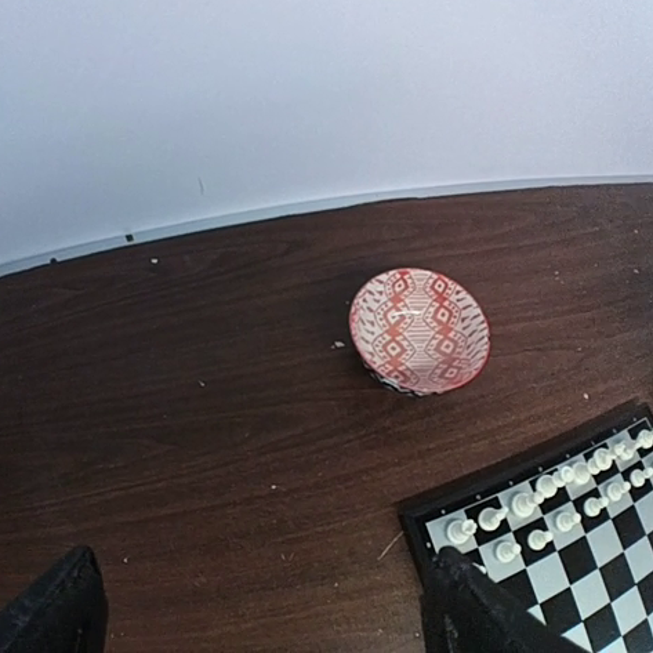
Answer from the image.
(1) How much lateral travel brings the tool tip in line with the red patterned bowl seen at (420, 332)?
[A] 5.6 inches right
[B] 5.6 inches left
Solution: [A]
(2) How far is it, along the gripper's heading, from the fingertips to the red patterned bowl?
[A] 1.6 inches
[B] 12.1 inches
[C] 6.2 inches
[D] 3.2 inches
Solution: [B]
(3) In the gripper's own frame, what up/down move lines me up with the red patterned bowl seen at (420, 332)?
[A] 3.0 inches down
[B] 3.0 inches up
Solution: [A]
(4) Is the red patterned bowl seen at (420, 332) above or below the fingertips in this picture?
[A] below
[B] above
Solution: [B]
